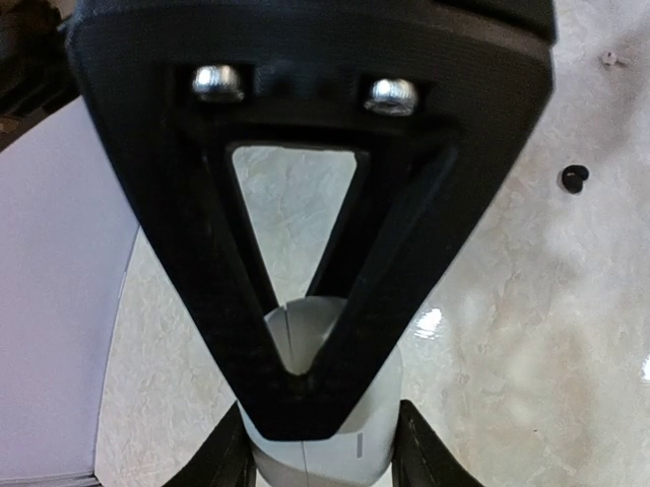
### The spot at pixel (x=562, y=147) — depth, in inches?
about 9.9 in

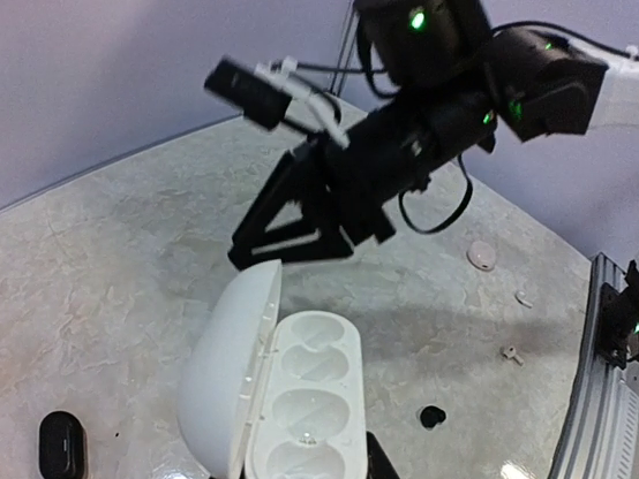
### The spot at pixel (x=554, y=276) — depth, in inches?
about 23.4 in

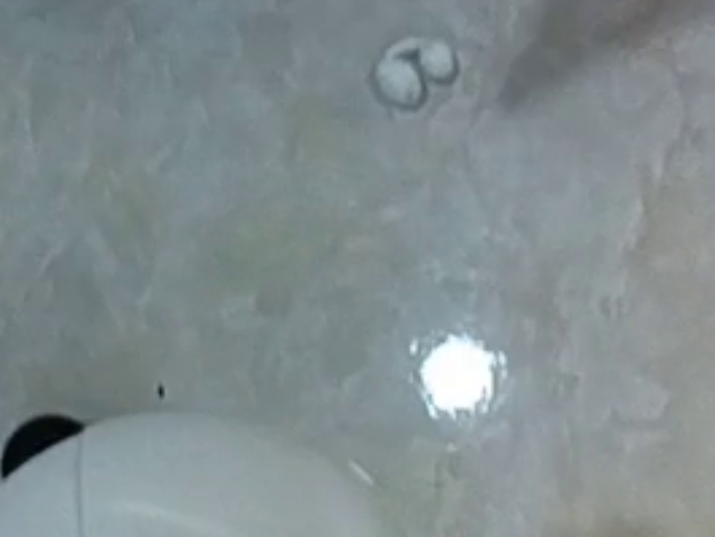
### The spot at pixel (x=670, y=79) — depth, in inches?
about 11.7 in

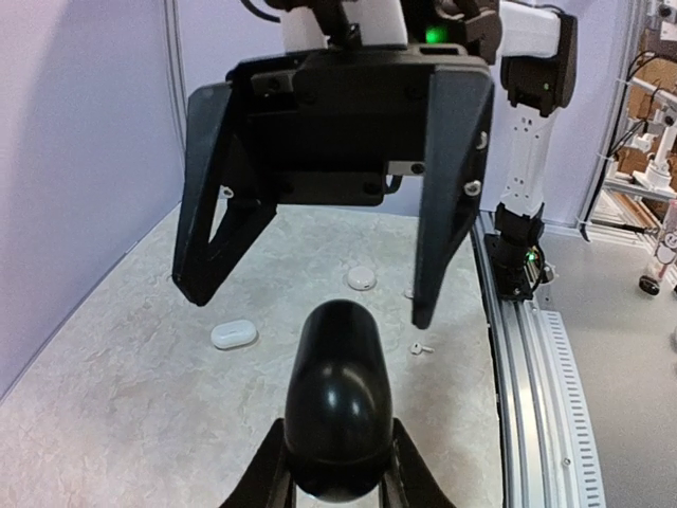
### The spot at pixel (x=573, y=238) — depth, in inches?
about 29.0 in

